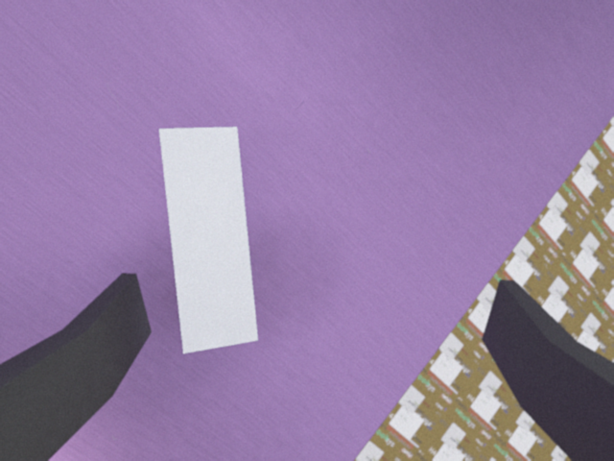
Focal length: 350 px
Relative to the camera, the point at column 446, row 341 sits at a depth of 127 cm.
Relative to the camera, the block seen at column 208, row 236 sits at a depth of 15 cm.
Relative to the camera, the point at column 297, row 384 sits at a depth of 18 cm.
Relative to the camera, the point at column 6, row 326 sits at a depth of 15 cm.
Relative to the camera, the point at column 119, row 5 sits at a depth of 16 cm.
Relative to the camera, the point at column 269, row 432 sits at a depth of 18 cm.
